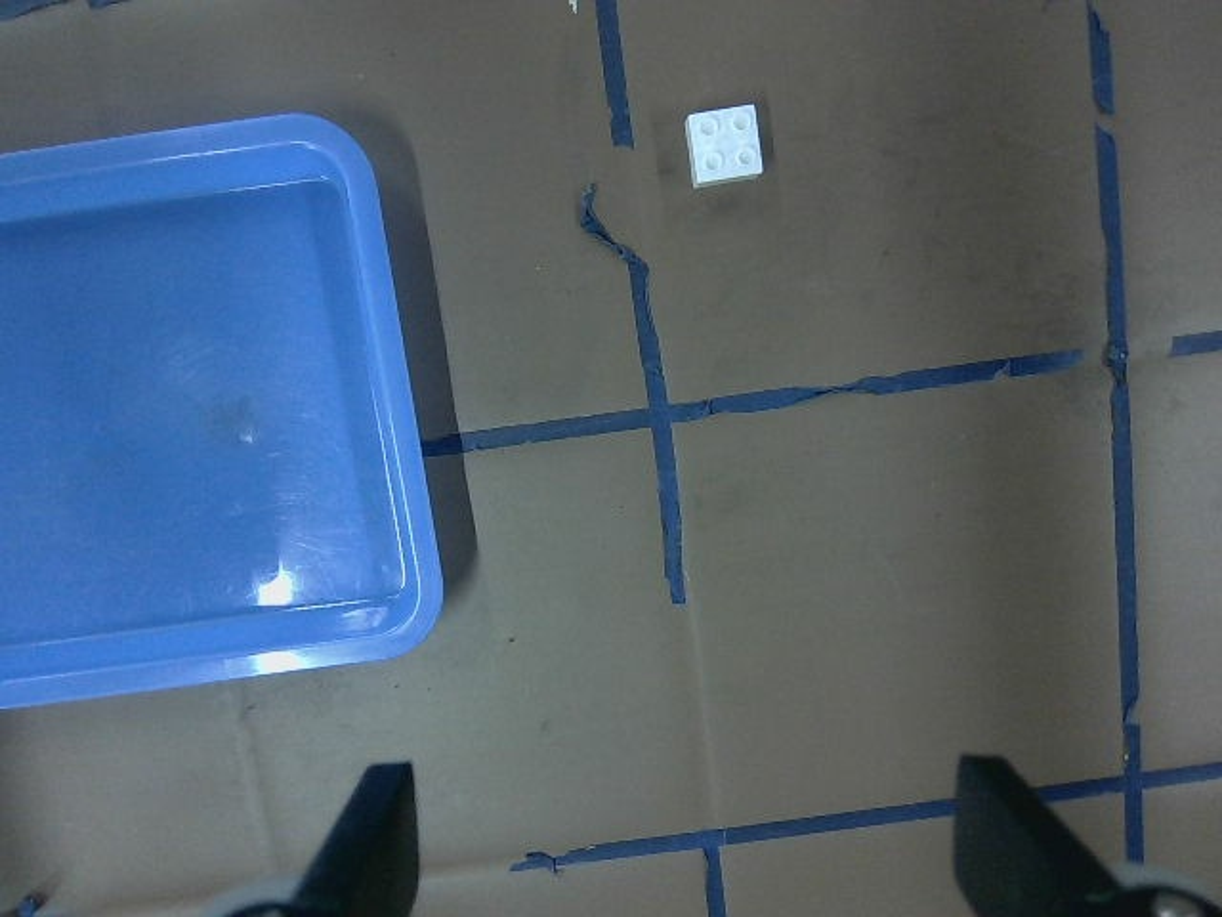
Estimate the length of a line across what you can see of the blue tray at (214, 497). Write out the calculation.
True size ≈ 26.1 cm
Opposite edges: (152, 135), (225, 676)
Size in pixels = √((225 − 152)² + (676 − 135)²) = 546 px
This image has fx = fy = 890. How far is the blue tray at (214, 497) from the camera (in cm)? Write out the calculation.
Depth = focal length × true size / size in pixels = 890 × 26.1 / 546 = 42.5 cm
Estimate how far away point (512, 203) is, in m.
0.44
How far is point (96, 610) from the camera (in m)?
0.47
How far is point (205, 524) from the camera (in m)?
0.46
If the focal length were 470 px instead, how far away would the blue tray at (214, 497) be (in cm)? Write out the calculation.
Depth = focal length × true size / size in pixels = 470 × 26.1 / 546 = 22.5 cm
